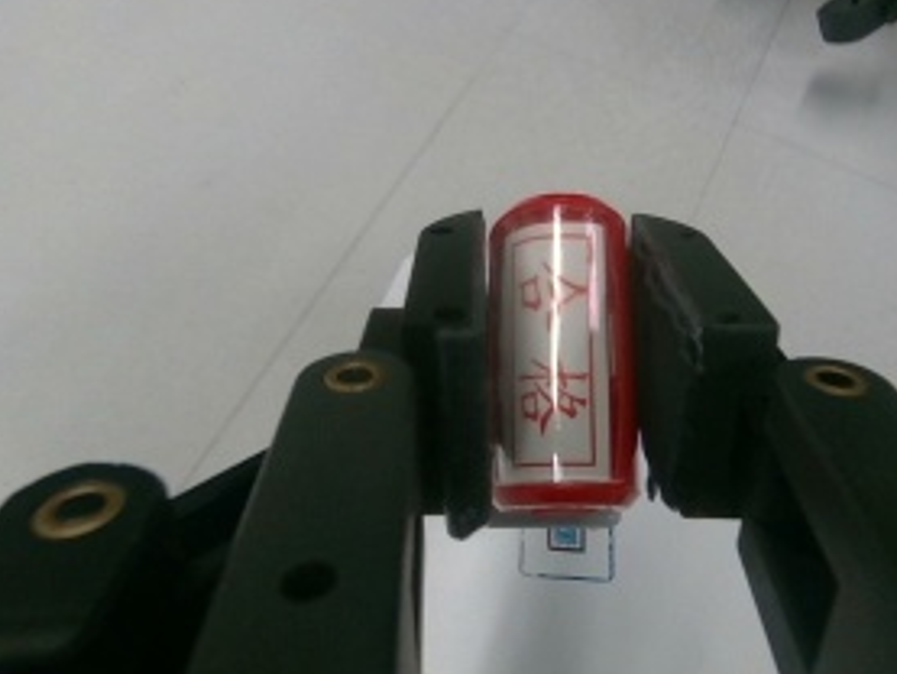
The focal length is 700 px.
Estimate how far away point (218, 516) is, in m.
0.075
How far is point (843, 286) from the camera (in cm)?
22.4
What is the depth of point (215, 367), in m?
0.195
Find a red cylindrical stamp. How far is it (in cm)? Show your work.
Position in the image: (558, 238)
Edges: (555, 195), (567, 509)
Apparent size = sqrt((567 - 555)^2 + (509 - 195)^2) = 314 px
Actual size ≈ 4.7 cm
Depth = focal length * actual size / apparent size = 700 * 4.7 / 314 = 10.5 cm
